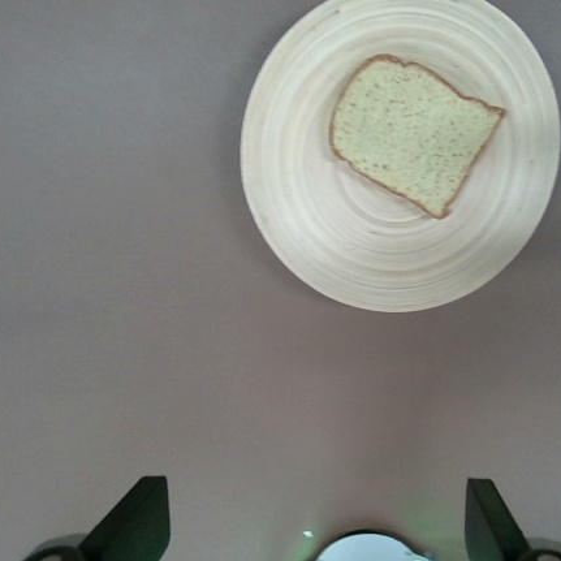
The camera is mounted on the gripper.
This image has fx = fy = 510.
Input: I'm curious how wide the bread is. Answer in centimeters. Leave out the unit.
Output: 14.1
